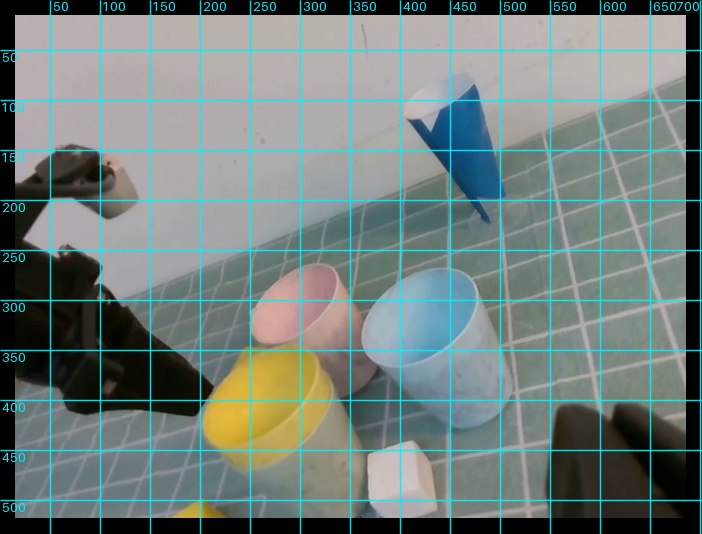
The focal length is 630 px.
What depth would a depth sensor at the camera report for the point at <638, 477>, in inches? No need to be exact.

3 inches

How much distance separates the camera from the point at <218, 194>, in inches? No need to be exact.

28 inches

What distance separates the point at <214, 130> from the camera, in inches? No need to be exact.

26 inches

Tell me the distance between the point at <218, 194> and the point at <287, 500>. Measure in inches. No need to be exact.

16 inches

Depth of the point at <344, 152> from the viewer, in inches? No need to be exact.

25 inches

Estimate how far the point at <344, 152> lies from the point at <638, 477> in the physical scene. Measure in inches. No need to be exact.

23 inches

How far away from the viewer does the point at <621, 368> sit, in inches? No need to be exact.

15 inches

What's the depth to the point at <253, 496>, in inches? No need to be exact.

18 inches

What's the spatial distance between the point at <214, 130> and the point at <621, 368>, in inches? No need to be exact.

18 inches

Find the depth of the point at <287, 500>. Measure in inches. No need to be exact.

15 inches

